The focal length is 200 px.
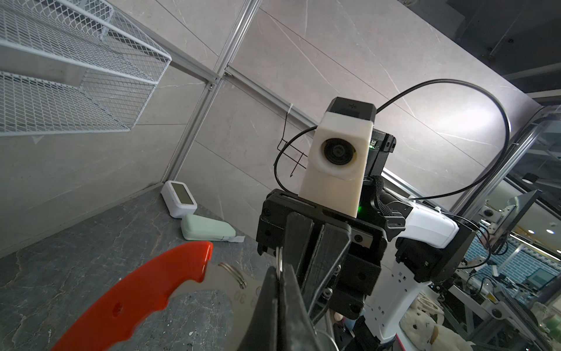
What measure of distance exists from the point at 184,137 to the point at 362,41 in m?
0.713

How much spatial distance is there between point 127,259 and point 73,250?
94 mm

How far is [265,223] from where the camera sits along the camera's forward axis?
166 mm

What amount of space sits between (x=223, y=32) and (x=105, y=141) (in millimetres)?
446

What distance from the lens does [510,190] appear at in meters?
0.711

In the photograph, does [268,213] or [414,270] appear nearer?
[268,213]

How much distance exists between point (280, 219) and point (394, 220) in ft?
0.563

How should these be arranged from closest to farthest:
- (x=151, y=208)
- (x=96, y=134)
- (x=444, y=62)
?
1. (x=96, y=134)
2. (x=151, y=208)
3. (x=444, y=62)

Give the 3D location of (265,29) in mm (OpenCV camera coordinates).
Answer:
(-51, -446, 686)

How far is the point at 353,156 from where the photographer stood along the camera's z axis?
0.389 feet

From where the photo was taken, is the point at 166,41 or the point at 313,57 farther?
the point at 313,57

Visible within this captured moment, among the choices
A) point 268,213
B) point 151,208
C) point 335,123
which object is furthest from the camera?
point 151,208

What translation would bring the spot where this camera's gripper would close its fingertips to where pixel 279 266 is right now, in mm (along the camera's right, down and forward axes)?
(0, -4, 4)

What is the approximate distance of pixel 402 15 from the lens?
65.4 cm

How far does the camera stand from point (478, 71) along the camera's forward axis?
67.1 cm

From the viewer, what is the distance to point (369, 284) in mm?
148

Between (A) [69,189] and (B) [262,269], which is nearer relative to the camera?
(A) [69,189]

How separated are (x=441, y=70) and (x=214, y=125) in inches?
32.77

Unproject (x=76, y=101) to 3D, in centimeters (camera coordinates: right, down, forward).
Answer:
(-28.9, -8.5, 27.8)

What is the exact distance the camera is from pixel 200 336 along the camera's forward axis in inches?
15.59

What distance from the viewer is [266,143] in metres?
0.760

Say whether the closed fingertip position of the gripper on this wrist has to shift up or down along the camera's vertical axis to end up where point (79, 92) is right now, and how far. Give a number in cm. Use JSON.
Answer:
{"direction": "up", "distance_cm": 15.6}

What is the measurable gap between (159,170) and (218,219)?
27.1 centimetres

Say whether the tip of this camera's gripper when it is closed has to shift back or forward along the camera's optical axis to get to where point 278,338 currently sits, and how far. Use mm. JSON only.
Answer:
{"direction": "back", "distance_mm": 31}

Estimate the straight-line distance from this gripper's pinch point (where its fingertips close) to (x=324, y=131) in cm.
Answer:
7.8

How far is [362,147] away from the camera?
0.113 meters

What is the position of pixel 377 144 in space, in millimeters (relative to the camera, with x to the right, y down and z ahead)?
(108, -22, 216)
